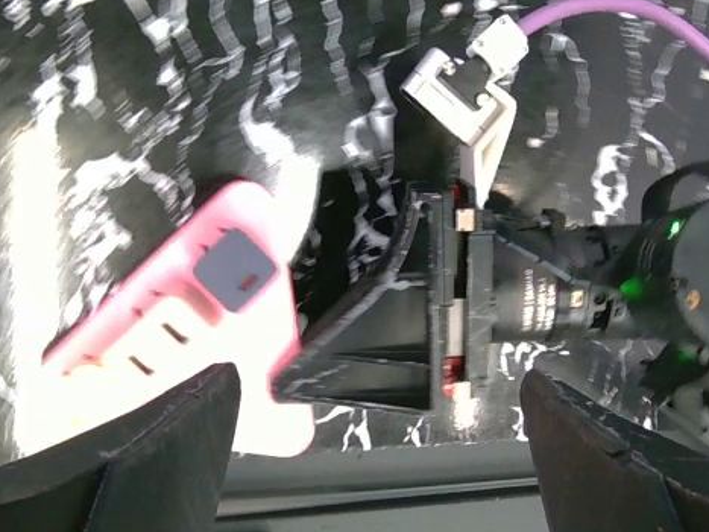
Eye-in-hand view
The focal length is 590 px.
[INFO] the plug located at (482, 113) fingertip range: 0.15 metres
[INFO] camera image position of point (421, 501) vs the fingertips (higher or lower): lower
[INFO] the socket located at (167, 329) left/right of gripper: left
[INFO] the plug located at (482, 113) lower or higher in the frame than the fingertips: higher
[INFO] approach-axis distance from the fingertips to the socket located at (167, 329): 0.07 metres
